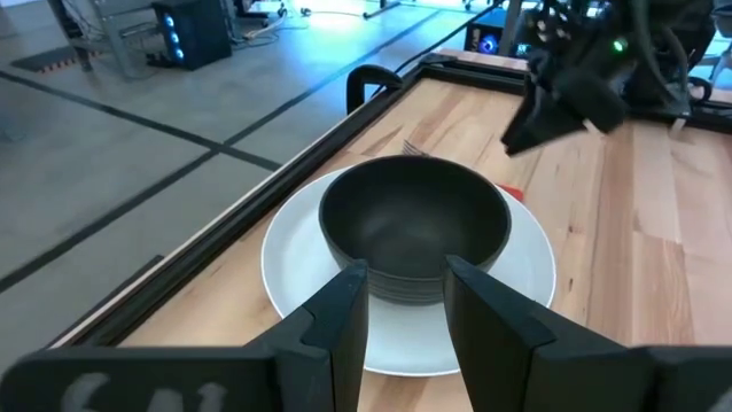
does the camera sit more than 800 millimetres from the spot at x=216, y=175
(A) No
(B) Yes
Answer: B
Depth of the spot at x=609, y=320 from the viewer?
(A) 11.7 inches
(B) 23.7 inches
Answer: A
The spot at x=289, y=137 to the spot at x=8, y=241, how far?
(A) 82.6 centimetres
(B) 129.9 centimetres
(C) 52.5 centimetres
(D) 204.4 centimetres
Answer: B
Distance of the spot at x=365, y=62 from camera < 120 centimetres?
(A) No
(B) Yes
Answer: A
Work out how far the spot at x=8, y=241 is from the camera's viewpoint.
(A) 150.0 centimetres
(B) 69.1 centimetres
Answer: A
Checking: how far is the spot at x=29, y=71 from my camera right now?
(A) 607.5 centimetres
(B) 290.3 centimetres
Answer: B
